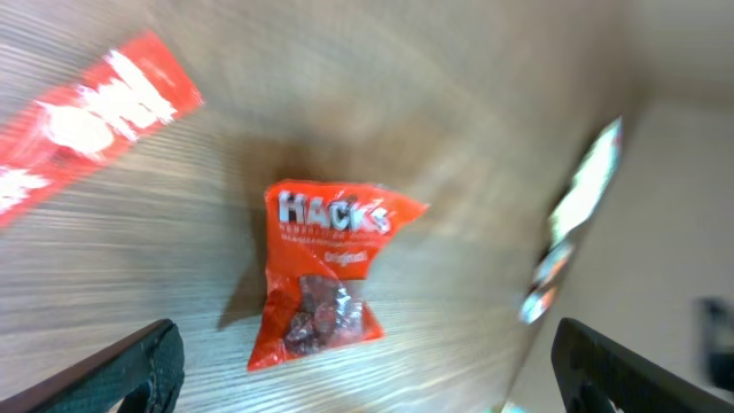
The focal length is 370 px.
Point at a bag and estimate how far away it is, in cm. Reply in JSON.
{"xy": [327, 270], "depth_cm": 23.6}
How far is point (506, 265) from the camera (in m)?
0.586
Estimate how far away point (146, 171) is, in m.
0.190
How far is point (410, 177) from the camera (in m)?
0.340
